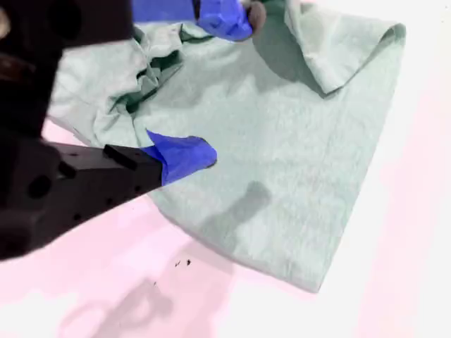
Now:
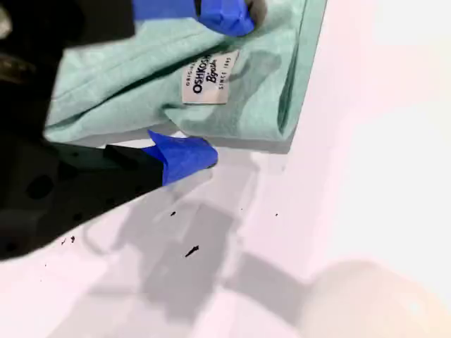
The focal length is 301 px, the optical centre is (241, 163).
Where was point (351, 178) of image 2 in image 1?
out of view
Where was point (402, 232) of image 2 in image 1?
out of view
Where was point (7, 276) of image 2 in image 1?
[76, 291]
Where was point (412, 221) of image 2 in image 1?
out of view
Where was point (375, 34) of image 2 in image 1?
out of view
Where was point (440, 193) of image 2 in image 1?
out of view
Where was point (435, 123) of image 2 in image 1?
out of view
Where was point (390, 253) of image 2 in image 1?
out of view
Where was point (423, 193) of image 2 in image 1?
out of view
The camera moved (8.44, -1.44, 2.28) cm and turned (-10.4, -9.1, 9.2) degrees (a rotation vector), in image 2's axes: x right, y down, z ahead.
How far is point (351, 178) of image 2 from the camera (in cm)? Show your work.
Match in image 1: out of view, so can't triangulate
Estimated depth ≈ 10.3 cm
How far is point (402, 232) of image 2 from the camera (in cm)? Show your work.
Match in image 1: out of view, so can't triangulate
Estimated depth ≈ 9.5 cm
